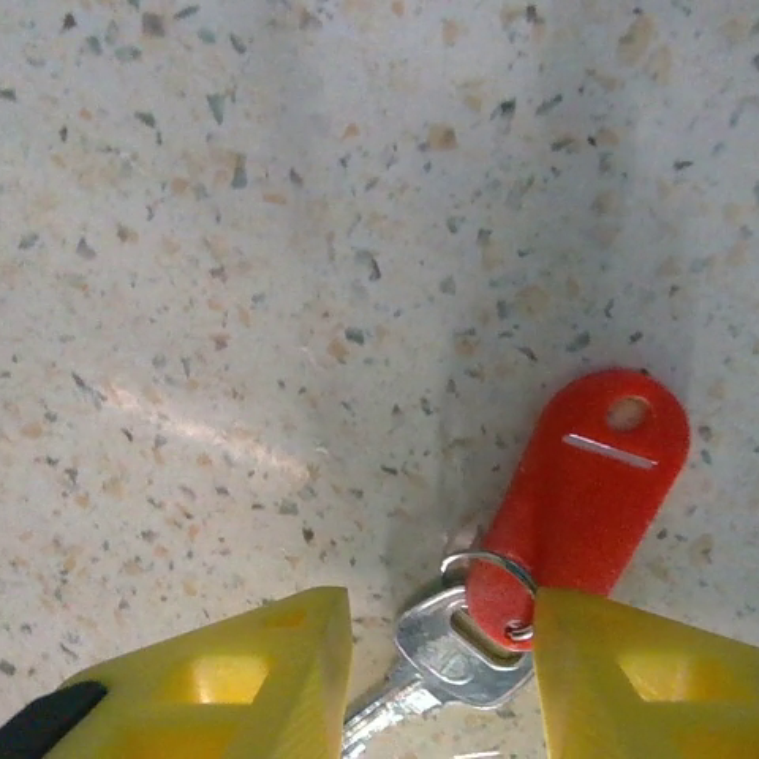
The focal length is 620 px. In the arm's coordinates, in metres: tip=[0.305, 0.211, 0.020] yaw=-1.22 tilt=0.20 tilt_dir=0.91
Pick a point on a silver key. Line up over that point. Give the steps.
Silver key: at (438, 655)
Where the gripper would land: (446, 584)
Error right in the image ≈ -0.001 m
Error up in the image ≈ -0.015 m
Image right, in the arm's axes = (cos(yaw), sin(yaw)) = (cos(-1.22), sin(-1.22)) = (0.344, -0.939)
Image up, in the arm's axes = (-sin(yaw), cos(yaw)) = (0.939, 0.344)
Move = error right × image right + error up × image up = -0.001 × (0.344, -0.939) + (-0.015) × (0.939, 0.344) = (-0.014, -0.004) m
New position = tip + move = (0.305, 0.211) + (-0.014, -0.004) = (0.291, 0.207) m
Length of the move = √((-0.014)² + (-0.004)²) = 0.015 m
Lined up already (within 0.02 m)? 0.015 < 0.02, so yes
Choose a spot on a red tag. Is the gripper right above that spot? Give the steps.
Red tag: at (595, 475)
Where the gripper would land: (446, 584)
Error right in the image ≈ 0.022 m
Error up in the image ≈ 0.023 m
Image right, in the arm's axes = (cos(yaw), sin(yaw)) = (cos(-1.22), sin(-1.22)) = (0.344, -0.939)
Image up, in the arm's axes = (-sin(yaw), cos(yaw)) = (0.939, 0.344)
Move = error right × image right + error up × image up = 0.022 × (0.344, -0.939) + 0.023 × (0.939, 0.344) = (0.029, -0.013) m
New position = tip + move = (0.305, 0.211) + (0.029, -0.013) = (0.334, 0.198) m
Length of the move = √(0.029² + (-0.013)²) = 0.032 m
Lined up (within 0.02 m)? 0.032 ≥ 0.02, so no
